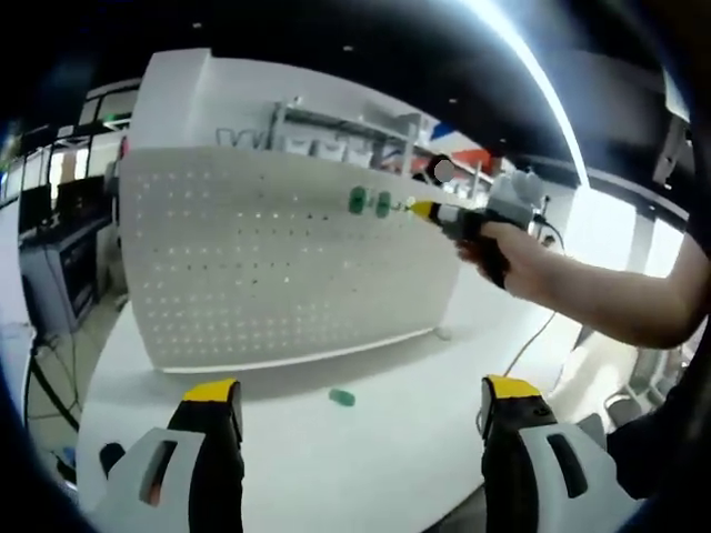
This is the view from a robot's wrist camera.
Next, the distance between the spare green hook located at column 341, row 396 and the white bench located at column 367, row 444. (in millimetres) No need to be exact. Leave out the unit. 99
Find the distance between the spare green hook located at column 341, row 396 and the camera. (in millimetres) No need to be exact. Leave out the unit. 363
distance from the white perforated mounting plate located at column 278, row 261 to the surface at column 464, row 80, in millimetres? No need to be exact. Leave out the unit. 3160
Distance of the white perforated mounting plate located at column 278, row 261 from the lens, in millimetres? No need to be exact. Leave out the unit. 341
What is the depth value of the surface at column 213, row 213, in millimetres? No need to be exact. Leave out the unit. 265
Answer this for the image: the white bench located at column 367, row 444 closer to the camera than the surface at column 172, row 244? No
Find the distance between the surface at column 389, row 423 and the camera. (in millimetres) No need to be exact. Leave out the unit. 329
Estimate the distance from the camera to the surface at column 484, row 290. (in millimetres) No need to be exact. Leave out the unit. 1048
